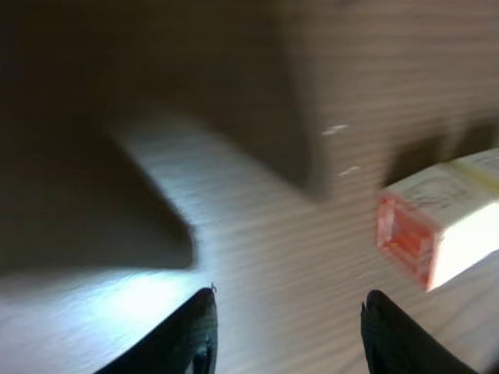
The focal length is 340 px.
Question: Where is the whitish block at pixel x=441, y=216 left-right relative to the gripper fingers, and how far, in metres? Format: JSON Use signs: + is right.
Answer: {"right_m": 0.051}

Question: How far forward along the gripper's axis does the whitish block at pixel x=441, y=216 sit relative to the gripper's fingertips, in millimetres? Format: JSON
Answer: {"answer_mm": 25}

